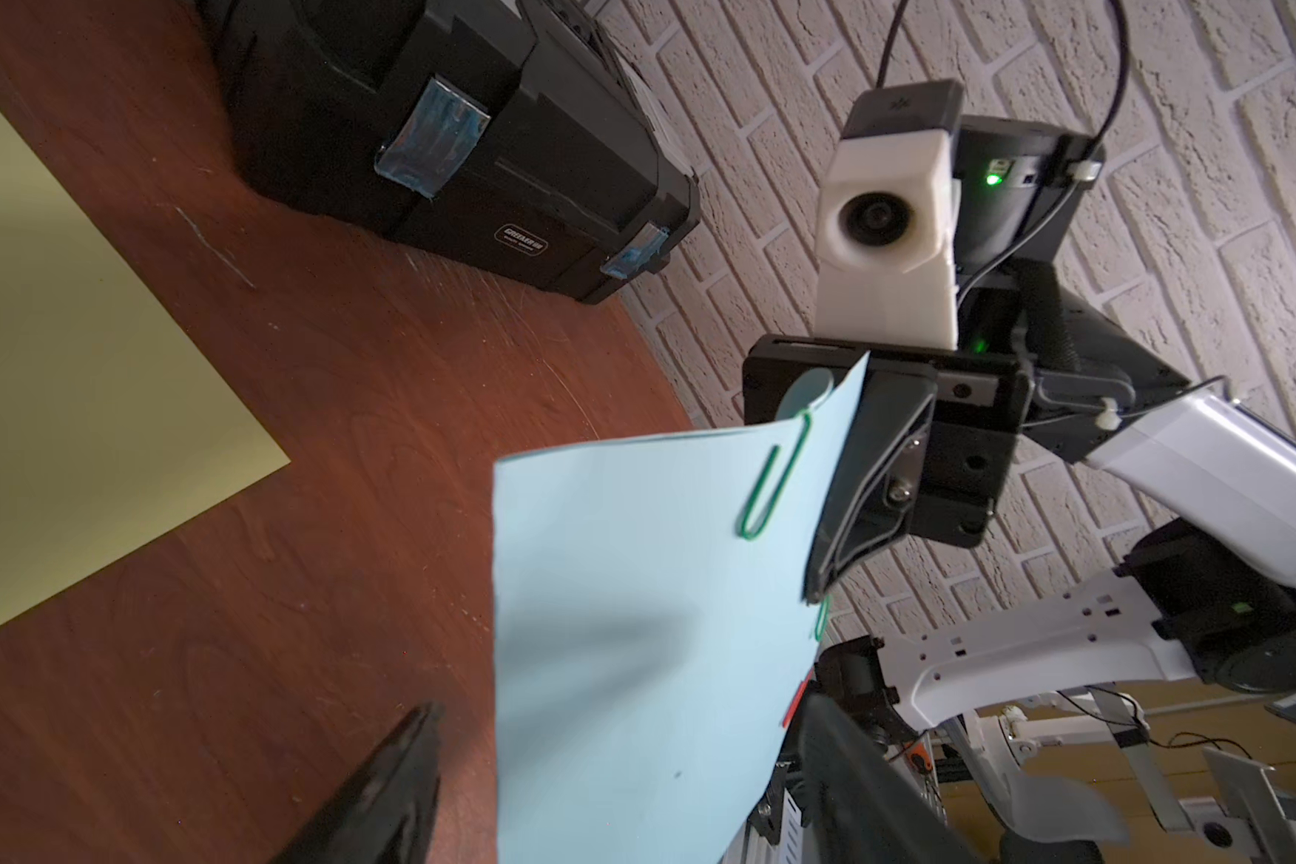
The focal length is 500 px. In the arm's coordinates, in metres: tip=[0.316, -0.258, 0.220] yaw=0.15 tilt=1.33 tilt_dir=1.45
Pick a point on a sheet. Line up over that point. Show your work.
Sheet: pixel (91, 433)
Going straight down, the gripper lands at: (243, 827)
Offset right in the picture ~ -0.118 m
Offset up in the picture ~ 0.120 m
Picture right, in the arm's axes = (cos(yaw), sin(yaw)) = (cos(0.15), sin(0.15)) = (0.989, 0.149)
Picture up, in the arm's axes = (-sin(yaw), cos(yaw)) = (-0.149, 0.989)
Move = offset right * picture right + offset up * picture up = -0.118 * (0.989, 0.149) + 0.120 * (-0.149, 0.989) = (-0.135, 0.101) m
New position = tip + move = (0.316, -0.258) + (-0.135, 0.101) = (0.181, -0.157) m
Length of the move = sqrt((-0.135)**2 + 0.101**2) = 0.169 m
Lined up before the move (within 0.02 m)? 0.169 >= 0.02, so no
